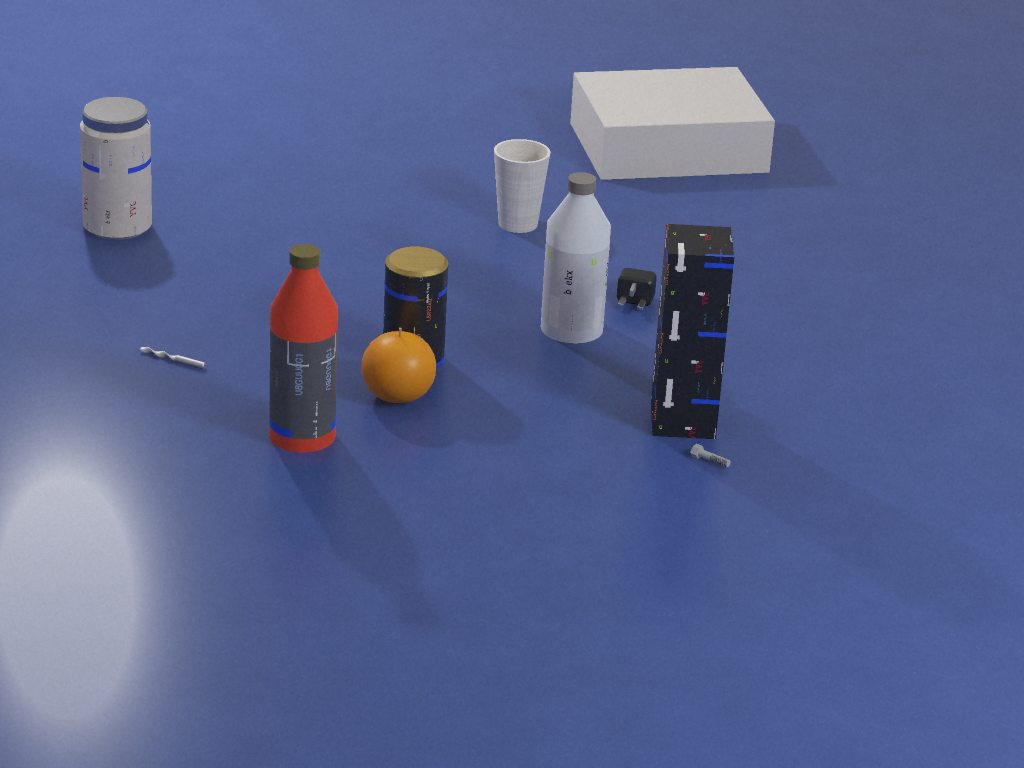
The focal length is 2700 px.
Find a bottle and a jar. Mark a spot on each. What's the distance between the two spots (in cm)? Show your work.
Bottle: at (576, 265), depth: about 288.7 cm
Jar: at (116, 168), depth: about 304.4 cm
Offset across the image: about 52.8 cm
Depth offset = 304.4 - 288.7 = 15.7 cm
Straight-line distance = sqrt(offset across the image^2 + depth offset^2) = sqrt(52.8^2 + 15.7^2) = 55.1 cm
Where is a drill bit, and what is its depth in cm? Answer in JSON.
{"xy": [175, 358], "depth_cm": 284.8}
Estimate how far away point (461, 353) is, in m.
2.901
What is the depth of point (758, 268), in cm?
311.4
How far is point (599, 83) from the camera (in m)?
3.382
